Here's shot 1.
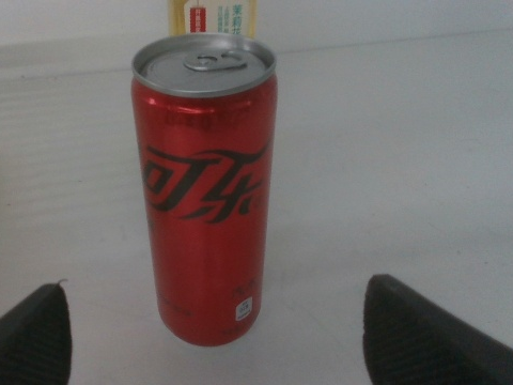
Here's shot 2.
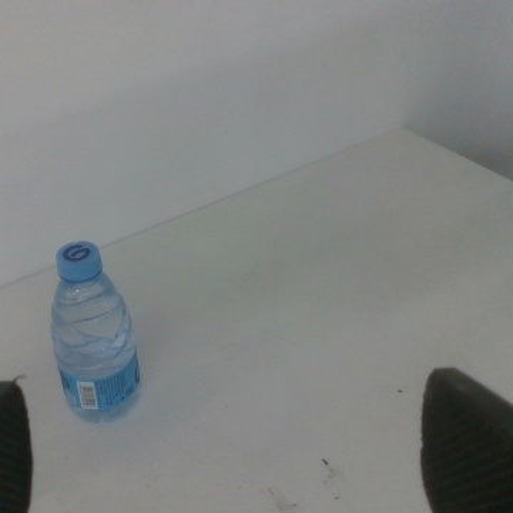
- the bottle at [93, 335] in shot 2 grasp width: 6.0 cm
